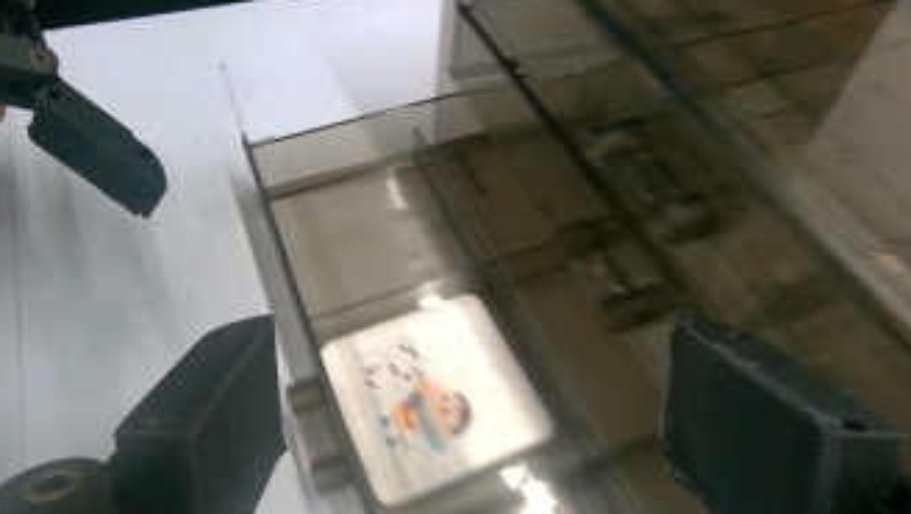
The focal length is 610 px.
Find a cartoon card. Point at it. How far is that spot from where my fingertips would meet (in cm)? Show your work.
Where the fingertips would meet: at (466, 356), depth ≈ 11.2 cm
Cartoon card: at (443, 409), depth ≈ 19.1 cm
Forward = object depth - fingertip depth = 19.1 - 11.2 = 7.9 cm
Right of the fingertips ≈ -0.1 cm
Down from the fingertips ≈ 2.1 cm
Total distance = sqrt(forward^2 + right^2 + down^2) = sqrt(7.9^2 + (-0.1)^2 + 2.1^2) = 8.2 cm
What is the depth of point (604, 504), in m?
0.18
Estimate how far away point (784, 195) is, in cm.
10.9
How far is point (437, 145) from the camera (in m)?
0.25
